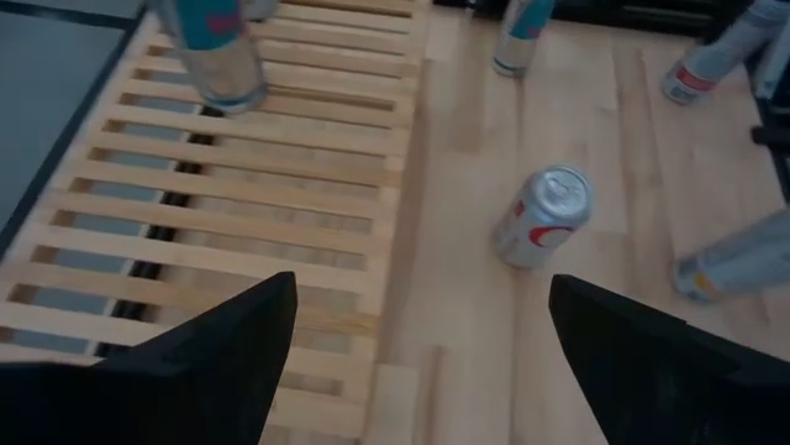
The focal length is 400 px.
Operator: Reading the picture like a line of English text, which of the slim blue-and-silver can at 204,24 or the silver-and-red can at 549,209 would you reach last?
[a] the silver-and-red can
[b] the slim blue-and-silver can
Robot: a
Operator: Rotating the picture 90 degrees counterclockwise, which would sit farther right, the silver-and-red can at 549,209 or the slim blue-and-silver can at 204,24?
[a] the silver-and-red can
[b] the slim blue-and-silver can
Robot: a
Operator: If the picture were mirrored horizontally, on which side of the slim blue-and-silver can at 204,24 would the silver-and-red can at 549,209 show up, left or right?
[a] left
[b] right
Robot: a
